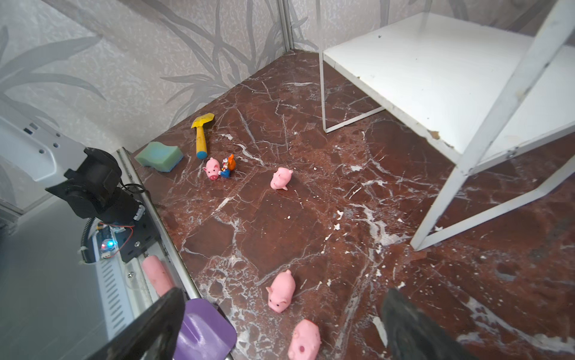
Comparing pixel (42, 278) with pixel (482, 240), the nearer to the camera is pixel (482, 240).
Between pixel (366, 108) and pixel (459, 128), the greater distance from the camera belongs to pixel (366, 108).
Of pixel (498, 276) and pixel (272, 186), the lower depth value goes to pixel (498, 276).
From pixel (397, 214) to pixel (482, 240) it is 10.3 cm.
